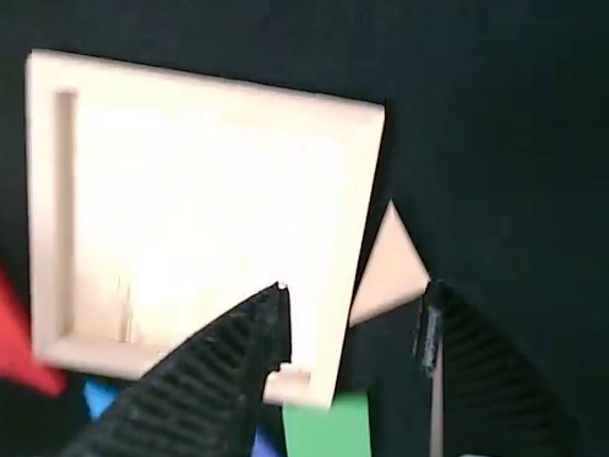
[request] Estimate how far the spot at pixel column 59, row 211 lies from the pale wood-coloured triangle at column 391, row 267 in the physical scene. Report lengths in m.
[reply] 0.131 m.
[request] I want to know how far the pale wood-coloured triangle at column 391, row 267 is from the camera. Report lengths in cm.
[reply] 21.4 cm.
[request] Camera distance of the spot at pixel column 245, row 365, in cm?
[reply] 10.4 cm.
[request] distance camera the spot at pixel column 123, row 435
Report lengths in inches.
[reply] 3.5 in.
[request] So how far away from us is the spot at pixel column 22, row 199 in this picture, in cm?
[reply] 22.6 cm.
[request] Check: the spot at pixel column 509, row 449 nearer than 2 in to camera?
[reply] No.
